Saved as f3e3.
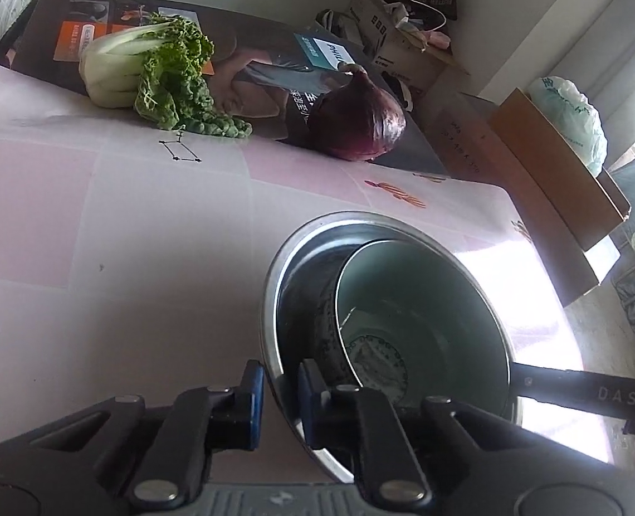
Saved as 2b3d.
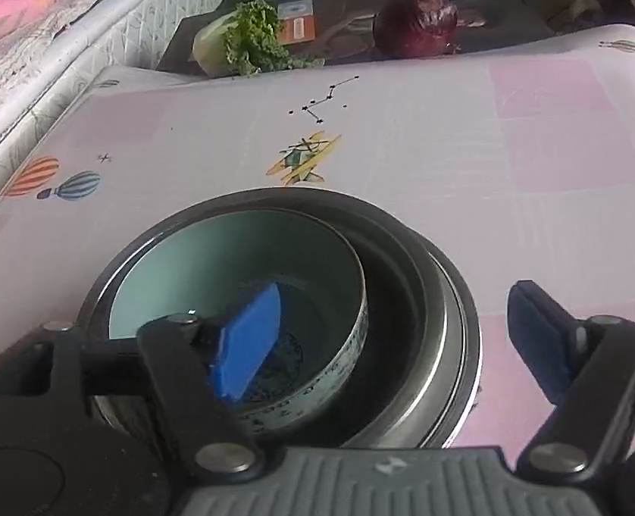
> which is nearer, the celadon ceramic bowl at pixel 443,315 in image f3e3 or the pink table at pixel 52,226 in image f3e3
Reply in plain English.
Out of the celadon ceramic bowl at pixel 443,315 in image f3e3 and the pink table at pixel 52,226 in image f3e3, closest to the camera is the pink table.
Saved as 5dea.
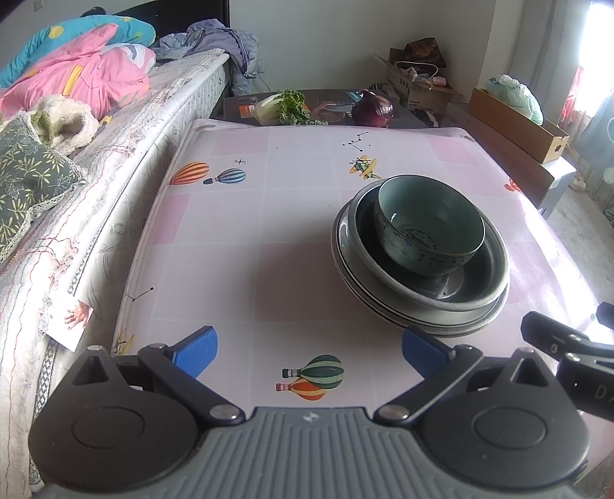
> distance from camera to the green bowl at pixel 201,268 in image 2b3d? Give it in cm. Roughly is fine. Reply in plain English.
Measured from the camera, the green bowl at pixel 201,268 in image 2b3d is 29 cm away.
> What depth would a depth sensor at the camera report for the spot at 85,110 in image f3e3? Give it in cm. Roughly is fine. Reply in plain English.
Seen from the camera, the spot at 85,110 in image f3e3 lies at a depth of 29 cm.
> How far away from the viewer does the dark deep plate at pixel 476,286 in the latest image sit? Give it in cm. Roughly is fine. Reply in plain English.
The camera is separated from the dark deep plate at pixel 476,286 in the latest image by 24 cm.
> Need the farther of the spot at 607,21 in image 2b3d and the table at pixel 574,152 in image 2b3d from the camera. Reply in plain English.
Ranking the spot at 607,21 in image 2b3d and the table at pixel 574,152 in image 2b3d by depth, the farther comes out as the spot at 607,21 in image 2b3d.
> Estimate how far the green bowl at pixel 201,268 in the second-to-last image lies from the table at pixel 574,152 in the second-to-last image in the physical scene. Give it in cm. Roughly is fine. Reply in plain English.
The actual distance between the table at pixel 574,152 in the second-to-last image and the green bowl at pixel 201,268 in the second-to-last image is close to 28 cm.
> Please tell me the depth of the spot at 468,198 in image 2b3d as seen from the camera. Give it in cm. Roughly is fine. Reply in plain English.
From where the picture was taken, the spot at 468,198 in image 2b3d is about 37 cm away.
